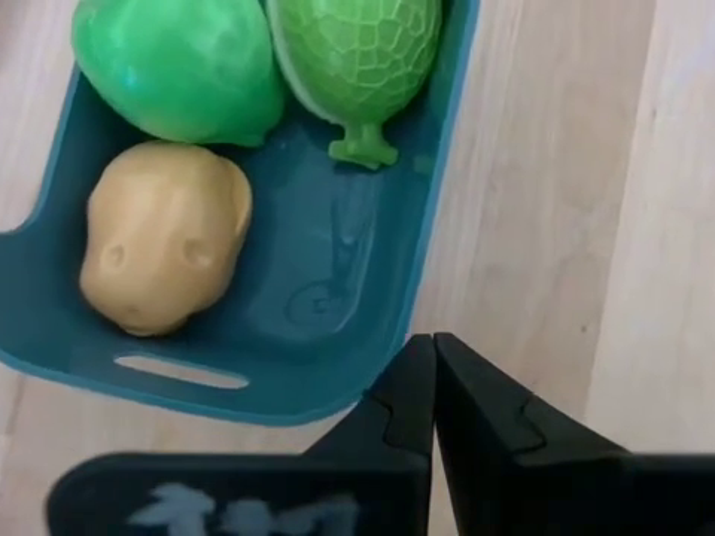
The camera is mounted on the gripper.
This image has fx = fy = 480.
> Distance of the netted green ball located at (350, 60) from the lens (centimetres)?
approx. 12.6 cm
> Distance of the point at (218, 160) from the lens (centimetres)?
approx. 14.1 cm
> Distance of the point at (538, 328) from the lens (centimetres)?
approx. 15.6 cm
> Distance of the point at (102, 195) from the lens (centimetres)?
approx. 13.4 cm
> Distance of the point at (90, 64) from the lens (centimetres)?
approx. 11.9 cm
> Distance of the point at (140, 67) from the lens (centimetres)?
approx. 11.6 cm
